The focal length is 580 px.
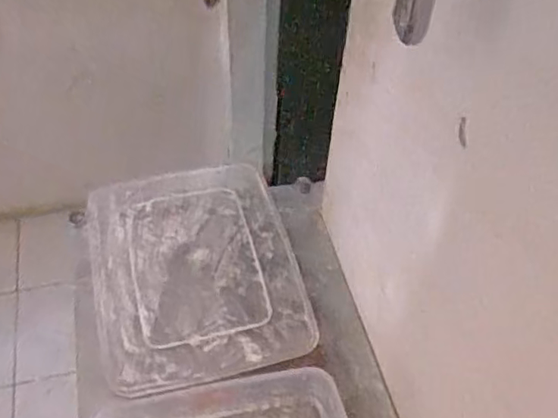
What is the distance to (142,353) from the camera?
75.3cm

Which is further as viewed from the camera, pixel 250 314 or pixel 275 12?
pixel 275 12

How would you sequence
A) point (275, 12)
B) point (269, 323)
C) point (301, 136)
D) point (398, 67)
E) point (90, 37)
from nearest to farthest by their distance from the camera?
1. point (398, 67)
2. point (269, 323)
3. point (275, 12)
4. point (301, 136)
5. point (90, 37)

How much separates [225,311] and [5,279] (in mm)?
1191

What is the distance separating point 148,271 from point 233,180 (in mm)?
227

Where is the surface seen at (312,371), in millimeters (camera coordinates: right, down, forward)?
(40, 191, 681)

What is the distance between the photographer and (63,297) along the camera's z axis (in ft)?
5.58

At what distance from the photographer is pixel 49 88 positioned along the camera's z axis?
54.78 inches

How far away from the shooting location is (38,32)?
1.31 metres

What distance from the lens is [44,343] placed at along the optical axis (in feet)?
5.46

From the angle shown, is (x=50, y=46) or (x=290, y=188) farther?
(x=50, y=46)

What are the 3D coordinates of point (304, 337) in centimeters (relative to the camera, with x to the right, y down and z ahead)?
(3.5, 17.5, 78.9)

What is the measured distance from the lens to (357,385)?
29.54 inches

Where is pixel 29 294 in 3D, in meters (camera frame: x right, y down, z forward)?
(-0.738, 0.254, 1.714)

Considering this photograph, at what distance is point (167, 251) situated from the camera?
83.8 centimetres

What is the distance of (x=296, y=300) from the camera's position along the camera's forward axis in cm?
81.4

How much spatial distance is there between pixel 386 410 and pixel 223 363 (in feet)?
0.71

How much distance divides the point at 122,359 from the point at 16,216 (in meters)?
1.20

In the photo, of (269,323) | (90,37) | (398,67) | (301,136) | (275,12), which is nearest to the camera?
(398,67)

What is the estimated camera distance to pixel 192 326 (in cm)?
77.8

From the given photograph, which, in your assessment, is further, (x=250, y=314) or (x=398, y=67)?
(x=250, y=314)

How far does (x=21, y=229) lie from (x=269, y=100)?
1014 mm

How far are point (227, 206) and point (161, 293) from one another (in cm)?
18.0
